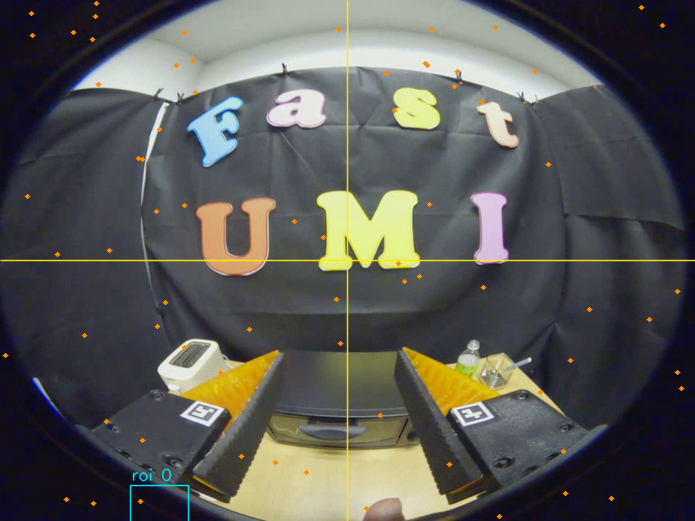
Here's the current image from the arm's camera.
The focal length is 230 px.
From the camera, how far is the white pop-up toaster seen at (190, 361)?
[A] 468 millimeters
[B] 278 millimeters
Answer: [A]
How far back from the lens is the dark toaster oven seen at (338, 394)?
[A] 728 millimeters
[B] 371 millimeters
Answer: [B]
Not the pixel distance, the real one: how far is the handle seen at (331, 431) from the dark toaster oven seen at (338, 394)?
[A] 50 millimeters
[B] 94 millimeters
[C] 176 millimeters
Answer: [B]
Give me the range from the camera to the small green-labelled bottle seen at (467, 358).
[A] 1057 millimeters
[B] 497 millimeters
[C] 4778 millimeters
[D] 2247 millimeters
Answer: [B]
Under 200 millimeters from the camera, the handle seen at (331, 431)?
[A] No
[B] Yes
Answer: [A]
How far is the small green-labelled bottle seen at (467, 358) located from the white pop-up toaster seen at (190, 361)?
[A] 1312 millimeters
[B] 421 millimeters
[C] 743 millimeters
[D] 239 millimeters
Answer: [C]
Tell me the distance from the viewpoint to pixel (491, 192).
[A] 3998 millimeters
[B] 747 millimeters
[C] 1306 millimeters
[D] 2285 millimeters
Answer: [B]
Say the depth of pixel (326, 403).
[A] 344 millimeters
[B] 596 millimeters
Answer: [A]
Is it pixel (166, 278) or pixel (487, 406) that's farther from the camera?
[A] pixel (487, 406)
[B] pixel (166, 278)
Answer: [B]
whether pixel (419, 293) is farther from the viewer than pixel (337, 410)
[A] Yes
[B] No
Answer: [A]
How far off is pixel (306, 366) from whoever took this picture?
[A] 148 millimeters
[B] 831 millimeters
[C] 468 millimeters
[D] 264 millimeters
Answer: [C]
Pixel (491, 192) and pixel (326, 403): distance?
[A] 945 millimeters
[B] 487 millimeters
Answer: [A]
